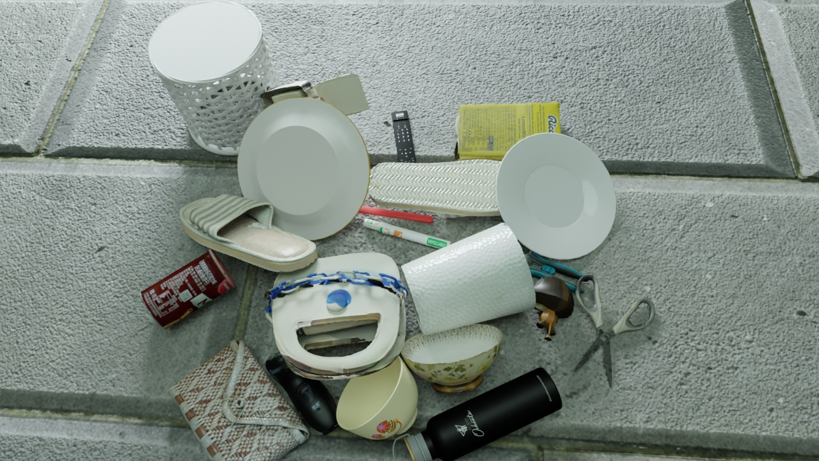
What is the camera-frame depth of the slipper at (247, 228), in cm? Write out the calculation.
Opposite edges: (182, 207), (317, 257)
Real size across the line of sight ≈ 22.1 cm
Apparent size = √((317 − 182)² + (257 − 207)²) = 144 px
Focal length ≈ 590 px
Distance = focal length × real size / apparent size = 590 × 22.1 / 144 = 90.5 cm
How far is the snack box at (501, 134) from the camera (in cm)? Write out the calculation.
Opposite edges: (455, 132), (561, 128)
Real size across the line of sight ≈ 18.3 cm
Apparent size = √((561 − 455)² + (132 − 128)²) = 106 px
Distance = focal length × real size / apparent size = 590 × 18.3 / 106 = 101.9 cm
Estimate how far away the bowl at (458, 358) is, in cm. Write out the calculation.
Opposite edges: (402, 359), (502, 340)
Real size across the line of sight ≈ 13.9 cm
Apparent size = √((502 − 402)² + (359 − 340)²) = 102 px
Distance = focal length × real size / apparent size = 590 × 13.9 / 102 = 80.4 cm
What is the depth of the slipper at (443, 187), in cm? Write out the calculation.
Opposite edges: (368, 187), (495, 187)
Real size across the line of sight ≈ 21.0 cm
Apparent size = 495 − 368 = 127 px
Distance = focal length × real size / apparent size = 590 × 21.0 / 127 = 97.6 cm
